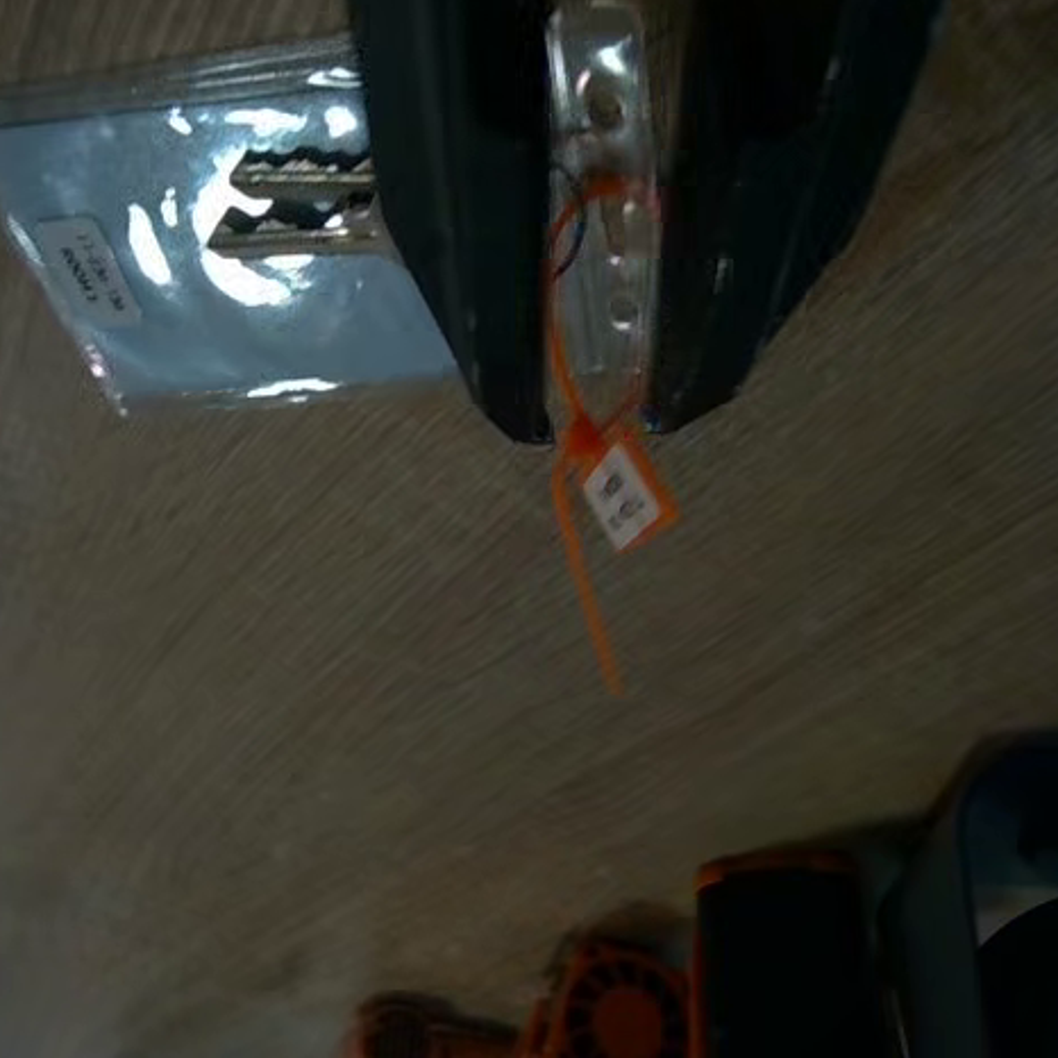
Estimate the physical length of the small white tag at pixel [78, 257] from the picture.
I'd put the small white tag at pixel [78, 257] at 20 mm.

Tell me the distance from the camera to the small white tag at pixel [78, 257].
It's roughly 158 mm from the lens.

